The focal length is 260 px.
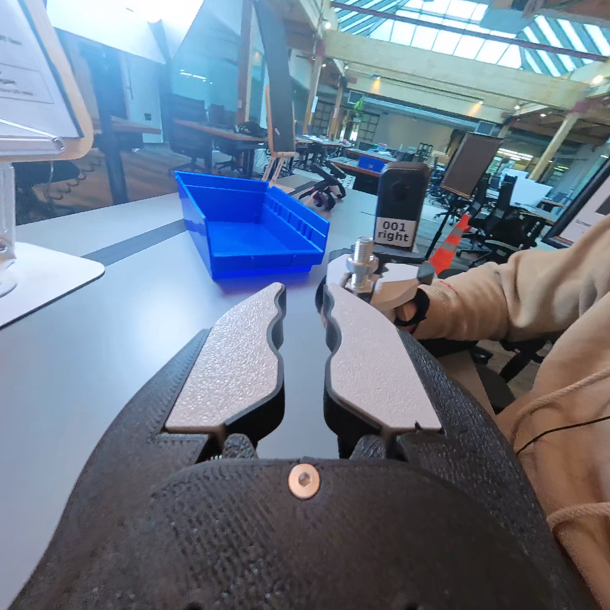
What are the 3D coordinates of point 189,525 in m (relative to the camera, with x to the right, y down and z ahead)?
(-0.020, 0.037, 0.044)

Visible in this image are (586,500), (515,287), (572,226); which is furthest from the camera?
(572,226)

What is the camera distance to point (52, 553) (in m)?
0.044

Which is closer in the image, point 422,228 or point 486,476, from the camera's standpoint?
point 486,476

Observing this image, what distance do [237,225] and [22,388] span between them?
1.621 feet

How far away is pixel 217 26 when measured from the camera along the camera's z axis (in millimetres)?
4691

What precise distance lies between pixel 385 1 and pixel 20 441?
7.572 meters

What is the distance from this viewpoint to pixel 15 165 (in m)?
1.489

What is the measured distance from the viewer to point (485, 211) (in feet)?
12.964

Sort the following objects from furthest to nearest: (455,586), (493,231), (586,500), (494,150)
(493,231) → (494,150) → (586,500) → (455,586)

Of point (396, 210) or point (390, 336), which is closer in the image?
point (390, 336)

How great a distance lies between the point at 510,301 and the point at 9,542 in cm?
53.1

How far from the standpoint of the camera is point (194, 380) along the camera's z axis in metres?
0.075

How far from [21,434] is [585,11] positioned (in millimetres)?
6039

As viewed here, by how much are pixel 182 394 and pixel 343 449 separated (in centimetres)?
20.4

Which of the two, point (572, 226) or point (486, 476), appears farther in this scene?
point (572, 226)

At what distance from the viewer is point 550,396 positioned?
245 millimetres

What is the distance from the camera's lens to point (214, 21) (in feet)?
15.174

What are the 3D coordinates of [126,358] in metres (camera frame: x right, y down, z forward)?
(-0.183, 0.055, 0.267)

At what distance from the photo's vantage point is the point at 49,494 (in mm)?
170

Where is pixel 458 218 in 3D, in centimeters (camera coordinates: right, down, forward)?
(277.0, -156.2, 464.6)

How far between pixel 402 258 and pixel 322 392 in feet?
0.531

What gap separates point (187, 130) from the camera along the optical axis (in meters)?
3.198
